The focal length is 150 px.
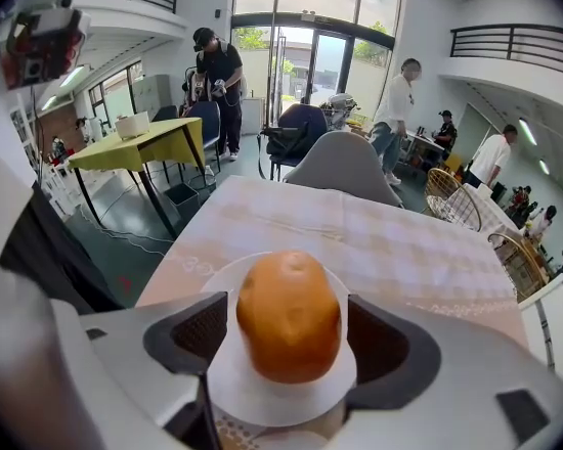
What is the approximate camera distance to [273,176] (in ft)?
4.297

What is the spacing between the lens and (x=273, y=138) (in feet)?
3.840

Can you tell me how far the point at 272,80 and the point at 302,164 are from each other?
3.551 meters

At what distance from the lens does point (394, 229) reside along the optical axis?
0.727 ft

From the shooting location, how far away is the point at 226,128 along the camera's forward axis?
1.836 m

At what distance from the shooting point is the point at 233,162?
2063mm

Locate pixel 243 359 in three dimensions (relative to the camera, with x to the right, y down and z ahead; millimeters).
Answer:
(-32, 109, 101)

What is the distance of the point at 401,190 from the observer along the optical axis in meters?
1.976

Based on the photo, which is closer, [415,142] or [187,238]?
[187,238]

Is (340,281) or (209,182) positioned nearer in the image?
(340,281)

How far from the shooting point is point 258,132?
3.113 m

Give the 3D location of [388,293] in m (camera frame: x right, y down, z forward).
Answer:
(0.124, 0.081, 0.149)

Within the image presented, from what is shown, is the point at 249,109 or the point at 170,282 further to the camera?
the point at 249,109

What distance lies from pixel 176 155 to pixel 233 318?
59.65 inches

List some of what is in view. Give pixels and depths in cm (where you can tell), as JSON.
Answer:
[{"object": "tabletop", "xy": [392, 244], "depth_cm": 19.9}, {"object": "food", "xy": [289, 316], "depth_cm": 6.5}, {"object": "grey chair", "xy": [341, 173], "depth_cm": 65.4}, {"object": "plate", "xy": [269, 400]}]

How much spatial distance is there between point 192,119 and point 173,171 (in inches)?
45.88

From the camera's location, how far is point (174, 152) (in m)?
1.123

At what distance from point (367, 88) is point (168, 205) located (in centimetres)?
430.6
